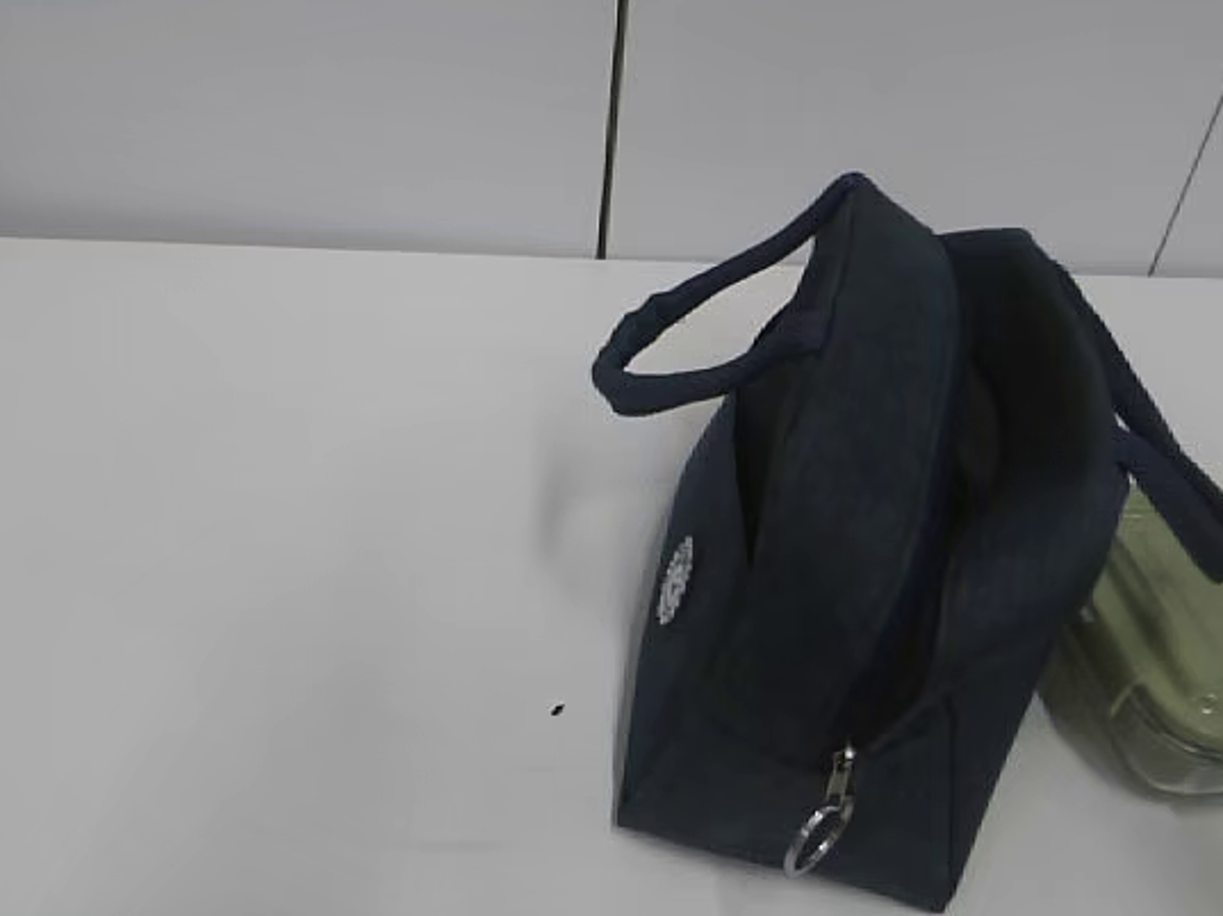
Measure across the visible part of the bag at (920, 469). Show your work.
Real size ≈ 23.1 cm
Edge pixels: (620, 782), (1083, 301)
Size in pixels = √((1083 - 620)² + (782 - 301)²) = 668 px
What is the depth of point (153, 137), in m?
0.670
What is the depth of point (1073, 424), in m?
0.329
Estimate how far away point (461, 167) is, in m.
0.706
